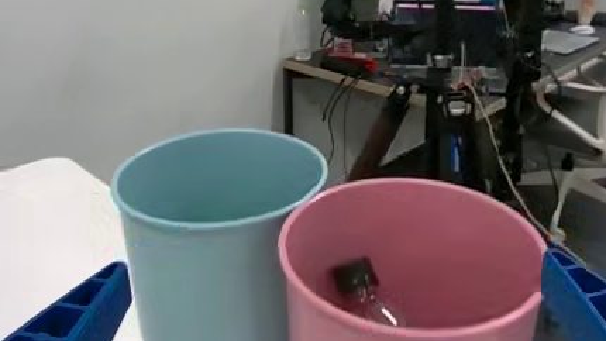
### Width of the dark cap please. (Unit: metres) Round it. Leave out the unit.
0.02

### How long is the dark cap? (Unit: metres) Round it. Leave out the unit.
0.03

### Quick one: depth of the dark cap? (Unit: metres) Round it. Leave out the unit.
0.41

